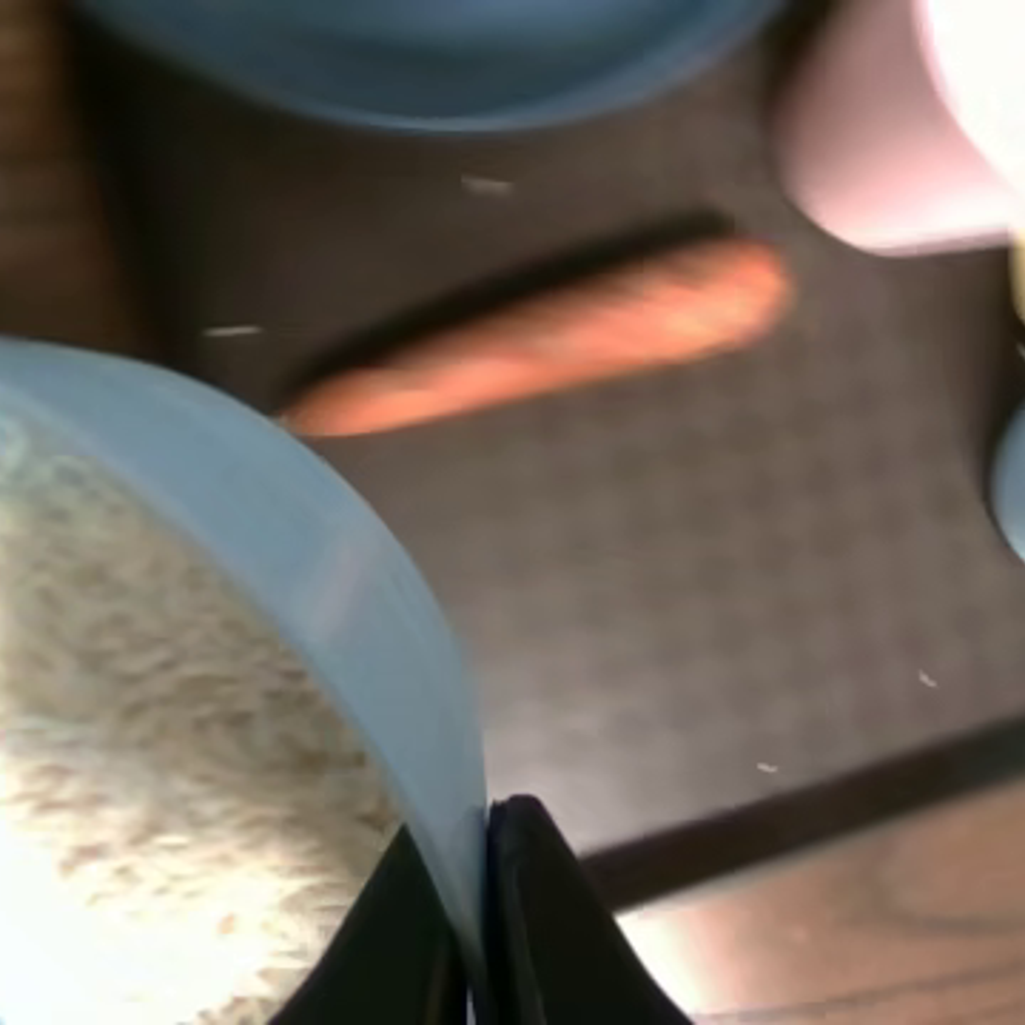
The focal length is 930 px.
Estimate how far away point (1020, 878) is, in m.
0.277
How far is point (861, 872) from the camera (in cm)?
27.0
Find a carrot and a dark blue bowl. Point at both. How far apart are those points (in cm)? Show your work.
Carrot: pixel (684, 303), depth ≈ 22.1 cm
Dark blue bowl: pixel (414, 66), depth ≈ 23.1 cm
Difference across the image ≈ 9.0 cm
Depth difference = 23.1 - 22.1 = 1.0 cm
Straight-line distance = √(difference across the image² + depth difference²) = √(9.0² + 1.0²) = 9.1 cm
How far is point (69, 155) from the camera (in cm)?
22.6
